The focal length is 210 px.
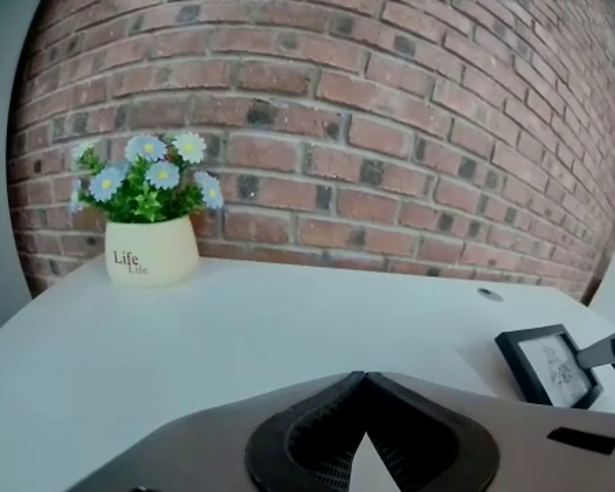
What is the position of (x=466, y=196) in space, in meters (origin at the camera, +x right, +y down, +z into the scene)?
(0.307, -0.109, 0.334)

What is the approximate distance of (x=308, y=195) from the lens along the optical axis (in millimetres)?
337

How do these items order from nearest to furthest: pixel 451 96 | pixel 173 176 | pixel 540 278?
pixel 173 176
pixel 451 96
pixel 540 278

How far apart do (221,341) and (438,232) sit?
1.316ft

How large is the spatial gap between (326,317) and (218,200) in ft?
0.62

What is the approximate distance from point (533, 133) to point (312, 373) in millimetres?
640

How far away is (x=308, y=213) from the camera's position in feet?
1.14

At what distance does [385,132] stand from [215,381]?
38.6 cm

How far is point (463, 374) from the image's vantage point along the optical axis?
0.14 meters

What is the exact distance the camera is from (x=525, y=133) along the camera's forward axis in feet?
0.92

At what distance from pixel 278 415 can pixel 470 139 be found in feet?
1.56

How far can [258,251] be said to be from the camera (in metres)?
0.36

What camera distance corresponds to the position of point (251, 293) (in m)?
0.26

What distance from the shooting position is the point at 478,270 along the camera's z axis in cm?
38.7

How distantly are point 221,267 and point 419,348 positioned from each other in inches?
11.52

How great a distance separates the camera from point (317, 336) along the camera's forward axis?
199 mm

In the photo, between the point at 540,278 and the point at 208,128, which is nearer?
the point at 208,128

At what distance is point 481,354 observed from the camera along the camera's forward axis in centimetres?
16.5

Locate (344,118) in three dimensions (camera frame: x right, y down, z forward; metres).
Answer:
(0.049, -0.199, 0.300)

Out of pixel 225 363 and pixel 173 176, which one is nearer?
pixel 225 363

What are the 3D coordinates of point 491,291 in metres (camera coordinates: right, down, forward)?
(0.375, 0.087, 0.316)

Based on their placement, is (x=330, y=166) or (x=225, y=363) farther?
(x=330, y=166)

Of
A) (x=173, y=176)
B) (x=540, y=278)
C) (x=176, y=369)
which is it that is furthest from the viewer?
(x=540, y=278)
